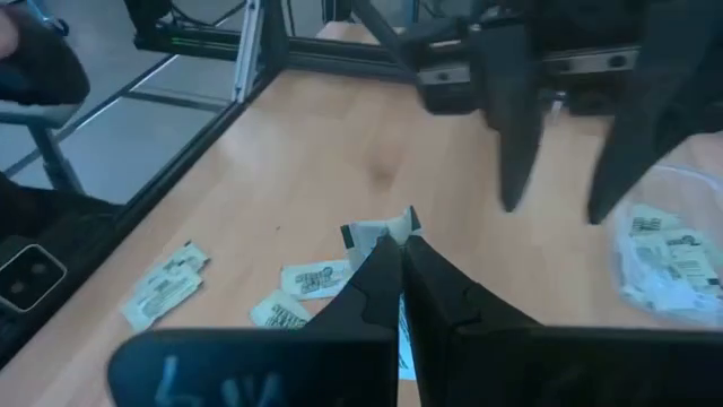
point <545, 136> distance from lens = 18 in
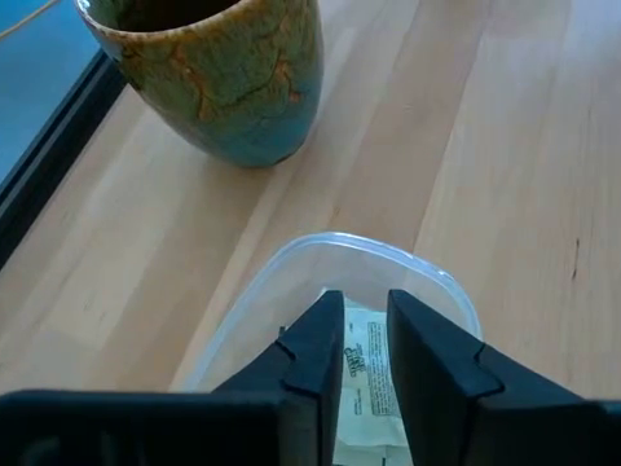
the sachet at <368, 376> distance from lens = 7 in
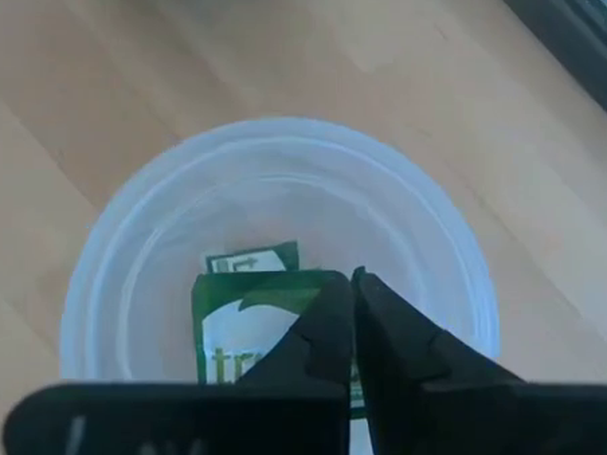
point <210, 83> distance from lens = 8 in
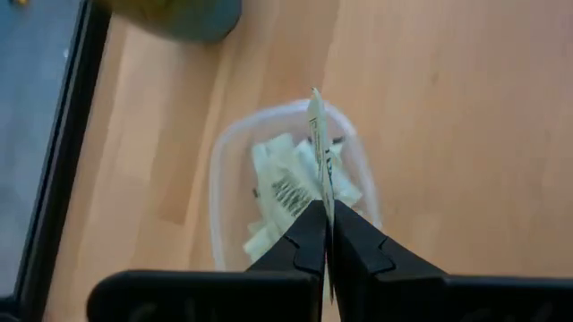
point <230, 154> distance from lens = 9 in
